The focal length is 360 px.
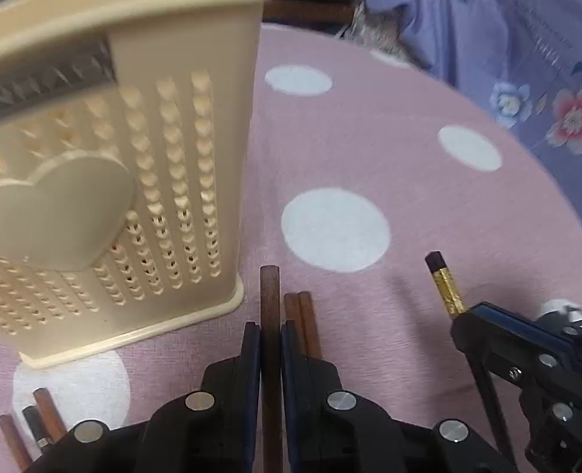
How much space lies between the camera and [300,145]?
0.922 feet

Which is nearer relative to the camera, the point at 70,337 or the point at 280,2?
the point at 70,337

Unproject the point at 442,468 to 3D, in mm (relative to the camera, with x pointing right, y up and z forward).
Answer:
(33, -48, 59)

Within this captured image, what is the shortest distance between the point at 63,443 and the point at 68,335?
10.3 cm

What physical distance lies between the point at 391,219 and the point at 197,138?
175mm

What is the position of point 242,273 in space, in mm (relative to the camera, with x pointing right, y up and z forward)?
(-27, -21, 201)

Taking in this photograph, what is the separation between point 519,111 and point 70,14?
3.048 ft

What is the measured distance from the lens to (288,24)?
62.9cm

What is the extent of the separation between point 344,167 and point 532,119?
0.710 m

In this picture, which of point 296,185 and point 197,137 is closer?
point 197,137

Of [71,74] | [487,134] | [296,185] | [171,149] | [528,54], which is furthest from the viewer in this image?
[528,54]

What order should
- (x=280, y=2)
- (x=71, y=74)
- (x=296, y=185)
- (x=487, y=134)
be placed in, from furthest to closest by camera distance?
1. (x=280, y=2)
2. (x=487, y=134)
3. (x=296, y=185)
4. (x=71, y=74)

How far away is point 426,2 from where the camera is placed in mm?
563

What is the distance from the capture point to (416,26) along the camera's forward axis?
0.593 metres

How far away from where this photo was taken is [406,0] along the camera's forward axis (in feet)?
1.805

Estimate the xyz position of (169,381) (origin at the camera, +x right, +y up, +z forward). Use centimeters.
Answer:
(-5.8, -7.1, 15.8)

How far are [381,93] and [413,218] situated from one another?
0.180 meters

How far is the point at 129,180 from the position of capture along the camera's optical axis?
3.68 inches

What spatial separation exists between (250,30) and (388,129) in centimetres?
26.0

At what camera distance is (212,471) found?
0.066 meters

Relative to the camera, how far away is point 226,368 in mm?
96

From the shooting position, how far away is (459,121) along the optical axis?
34.4cm

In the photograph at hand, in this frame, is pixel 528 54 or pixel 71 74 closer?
pixel 71 74
